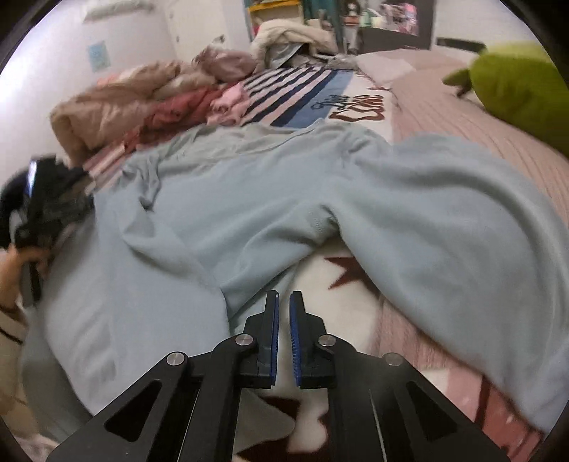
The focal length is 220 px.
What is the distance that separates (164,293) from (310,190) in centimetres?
15.5

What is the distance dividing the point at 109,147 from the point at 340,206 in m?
0.804

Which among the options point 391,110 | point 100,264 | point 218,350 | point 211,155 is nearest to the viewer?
point 218,350

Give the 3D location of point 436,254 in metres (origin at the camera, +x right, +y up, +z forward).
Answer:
(0.091, -0.007, 0.103)

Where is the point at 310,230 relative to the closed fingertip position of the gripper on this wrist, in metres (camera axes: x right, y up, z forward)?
(0.021, 0.044, 0.027)

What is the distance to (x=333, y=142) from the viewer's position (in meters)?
0.255

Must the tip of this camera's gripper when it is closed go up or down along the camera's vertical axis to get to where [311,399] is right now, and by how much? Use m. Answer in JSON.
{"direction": "down", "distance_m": 0.053}

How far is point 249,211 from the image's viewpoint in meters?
0.193

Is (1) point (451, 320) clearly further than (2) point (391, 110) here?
No

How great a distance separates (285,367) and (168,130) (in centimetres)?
48.7

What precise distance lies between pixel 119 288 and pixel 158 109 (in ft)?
1.473

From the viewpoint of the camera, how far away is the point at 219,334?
124mm

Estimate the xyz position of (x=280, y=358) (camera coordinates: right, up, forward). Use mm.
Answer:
(0, -71, 120)

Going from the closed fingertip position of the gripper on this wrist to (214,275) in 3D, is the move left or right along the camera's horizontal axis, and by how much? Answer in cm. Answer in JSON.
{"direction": "left", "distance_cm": 5.0}

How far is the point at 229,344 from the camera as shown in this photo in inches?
2.91

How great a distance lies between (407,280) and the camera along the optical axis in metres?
0.108

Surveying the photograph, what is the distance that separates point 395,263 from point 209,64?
3.599 ft

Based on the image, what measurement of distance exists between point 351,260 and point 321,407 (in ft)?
0.341

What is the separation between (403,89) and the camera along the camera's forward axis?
0.321 m

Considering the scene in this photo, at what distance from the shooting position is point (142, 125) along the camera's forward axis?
38.7 centimetres

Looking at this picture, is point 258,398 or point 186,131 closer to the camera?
point 258,398

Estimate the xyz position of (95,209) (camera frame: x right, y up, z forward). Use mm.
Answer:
(-284, 50, 246)

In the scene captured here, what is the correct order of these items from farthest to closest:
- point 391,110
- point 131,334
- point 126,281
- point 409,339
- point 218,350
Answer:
1. point 391,110
2. point 126,281
3. point 131,334
4. point 409,339
5. point 218,350

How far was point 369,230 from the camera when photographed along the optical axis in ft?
0.436

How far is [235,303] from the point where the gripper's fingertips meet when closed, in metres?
0.034

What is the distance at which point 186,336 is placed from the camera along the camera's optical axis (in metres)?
0.127
